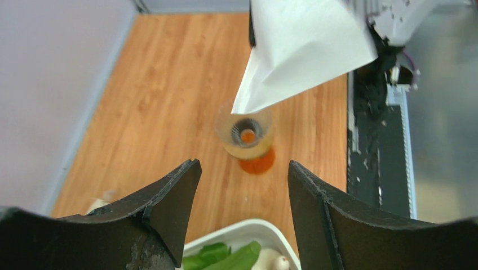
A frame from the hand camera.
Operator: Determine whether the paper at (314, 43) is within 6 cm of the end-effector fingertips. True or false?
Robot: False
